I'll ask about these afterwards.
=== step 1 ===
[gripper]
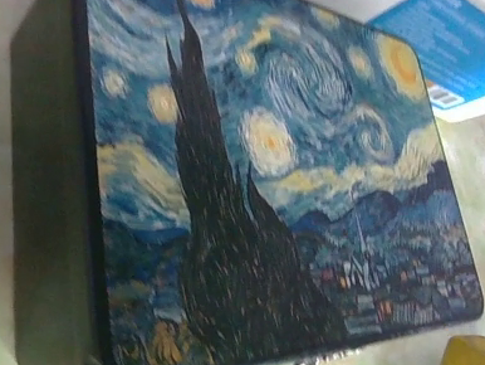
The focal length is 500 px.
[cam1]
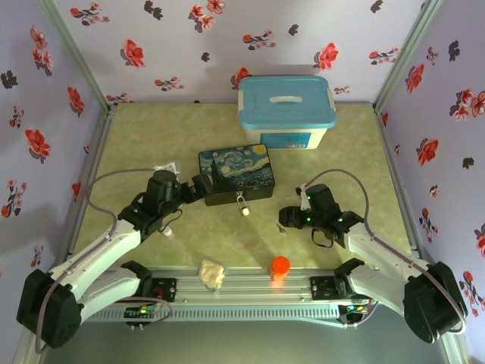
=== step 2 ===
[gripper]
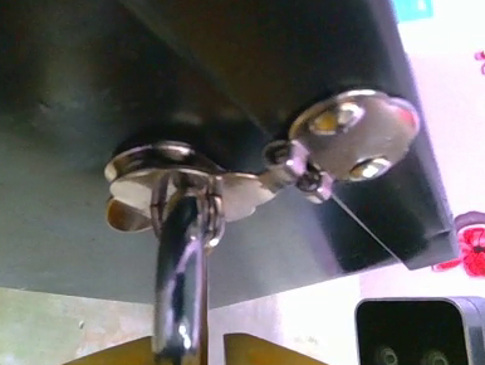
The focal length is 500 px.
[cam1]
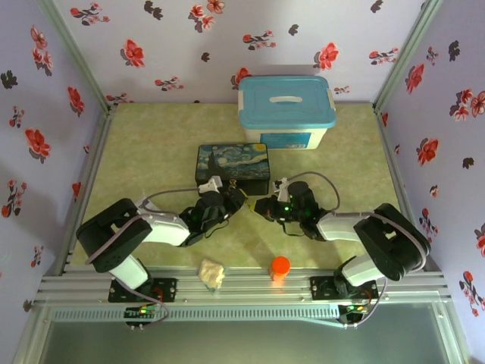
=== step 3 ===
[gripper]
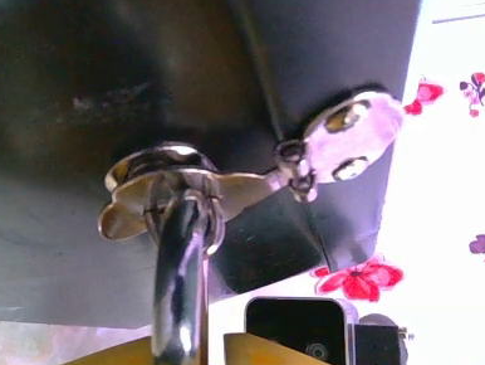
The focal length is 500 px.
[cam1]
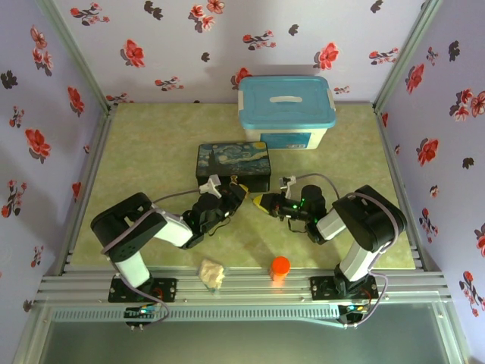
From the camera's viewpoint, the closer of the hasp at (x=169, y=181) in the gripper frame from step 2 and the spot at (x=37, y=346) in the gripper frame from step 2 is the hasp at (x=169, y=181) in the gripper frame from step 2.
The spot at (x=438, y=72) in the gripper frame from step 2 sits 73 cm from the camera.
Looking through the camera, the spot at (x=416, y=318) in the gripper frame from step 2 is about 17 cm away.
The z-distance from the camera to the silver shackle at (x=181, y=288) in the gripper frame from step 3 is 6 cm.
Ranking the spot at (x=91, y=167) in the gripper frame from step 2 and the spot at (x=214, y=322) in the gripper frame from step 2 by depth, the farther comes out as the spot at (x=214, y=322) in the gripper frame from step 2.
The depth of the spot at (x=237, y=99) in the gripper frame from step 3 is 7 cm.
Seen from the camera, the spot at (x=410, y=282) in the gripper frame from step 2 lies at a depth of 67 cm.
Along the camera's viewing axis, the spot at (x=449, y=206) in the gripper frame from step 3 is 70 cm out.
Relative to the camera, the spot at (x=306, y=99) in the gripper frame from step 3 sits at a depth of 7 cm.
